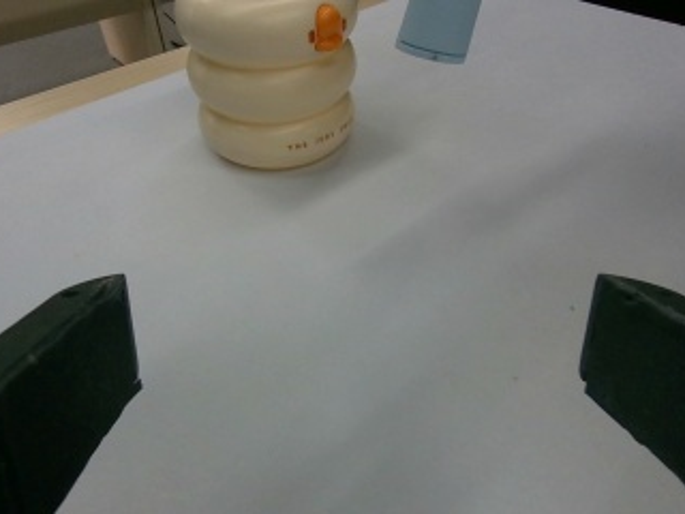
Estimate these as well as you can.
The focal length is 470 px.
Prompt: How far away from the viewer does the cup at x=275, y=86 sit (centimeters)? Just the number.
Response: 25.4

Prompt: How far away from the viewer does the spot at x=469, y=61 sit (centimeters)? Just the number.
Response: 41.8

Prompt: How far away from the viewer does the spot at x=499, y=292 sit (centimeters)? Just the number.
Response: 23.3

Prompt: How far away from the viewer does the spot at x=260, y=348 sit (centimeters)? Just the number.
Response: 20.8

